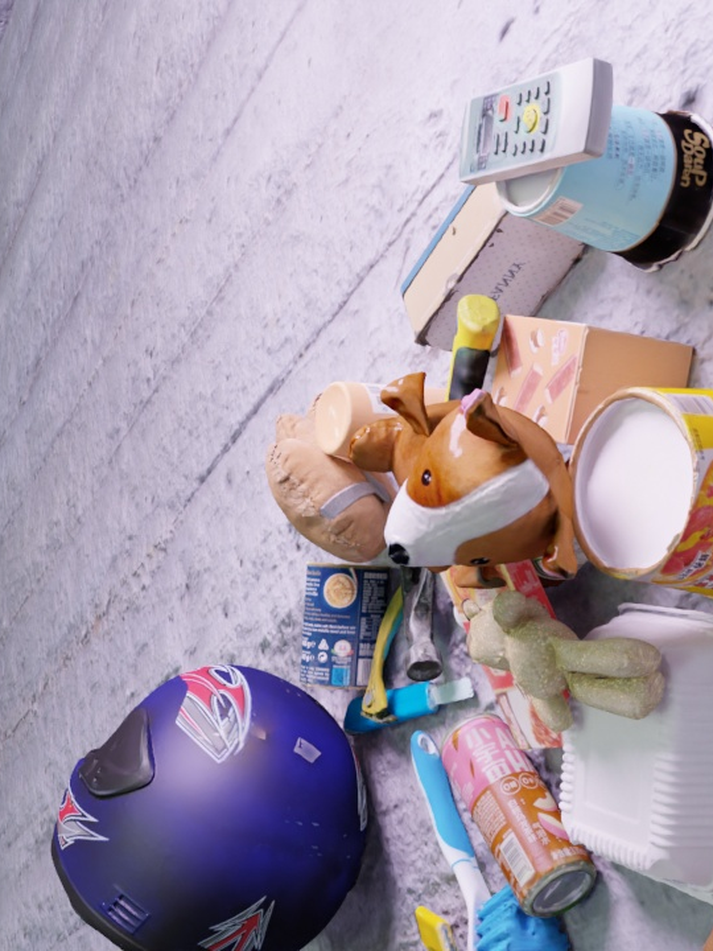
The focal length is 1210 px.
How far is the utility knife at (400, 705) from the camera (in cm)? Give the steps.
Opposite edges: (343, 721), (473, 687)
True size parallel to the image plane ≈ 11.5 cm
Size in pixels = sqrt((473 - 343)^2 + (721 - 687)^2) = 134 px
Depth = focal length * true size / size in pixels = 1210 * 11.5 / 134 = 103.8 cm
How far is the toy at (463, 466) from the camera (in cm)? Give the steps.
Opposite edges: (349, 459), (565, 460)
True size parallel to the image plane ≈ 13.0 cm
Size in pixels = sqrt((565 - 349)^2 + (460 - 459)^2) = 216 px
Depth = focal length * true size / size in pixels = 1210 * 13.0 / 216 = 72.8 cm
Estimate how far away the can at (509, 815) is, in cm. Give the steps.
Opposite edges: (464, 720), (571, 907)
True size parallel to the image plane ≈ 15.3 cm
Size in pixels = sqrt((571 - 464)^2 + (907 - 720)^2) = 215 px
Depth = focal length * true size / size in pixels = 1210 * 15.3 / 215 = 86.1 cm
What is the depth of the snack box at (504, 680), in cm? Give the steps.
Opposite edges: (446, 574), (528, 751)
True size parallel to the image plane ≈ 13.7 cm
Size in pixels = sqrt((528 - 446)^2 + (751 - 574)^2) = 195 px
Depth = focal length * true size / size in pixels = 1210 * 13.7 / 195 = 85.0 cm
